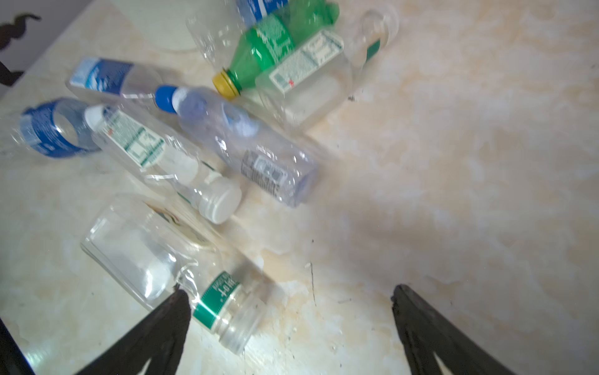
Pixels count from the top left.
Closer to the gripper's fingertips: the green plastic bottle at <290, 25> or the blue label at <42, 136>?
Answer: the green plastic bottle
Along the image's horizontal axis, which side of the jaws does the white-capped bottle at <161, 158> fall on?
Answer: left
Relative to the white-capped bottle at <161, 158>, is the green plastic bottle at <290, 25> up or down in the image?
Answer: up
